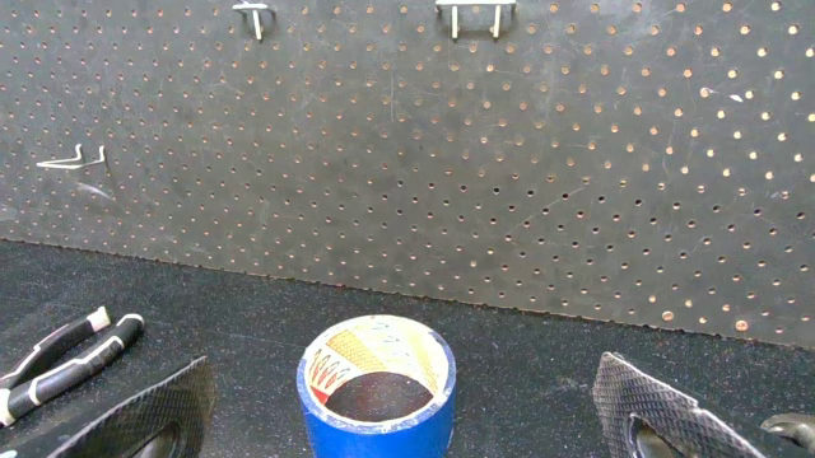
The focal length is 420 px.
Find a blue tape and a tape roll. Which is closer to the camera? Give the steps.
Blue tape: at (411, 438), depth: about 20.8 cm
Tape roll: at (377, 363), depth: about 29.1 cm
Depths: 20.8 < 29.1
Closer to the camera: blue tape
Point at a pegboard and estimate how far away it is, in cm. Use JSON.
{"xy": [558, 169], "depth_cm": 31.2}
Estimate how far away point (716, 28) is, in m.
0.262
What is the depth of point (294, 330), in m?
0.343
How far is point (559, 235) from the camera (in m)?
0.329
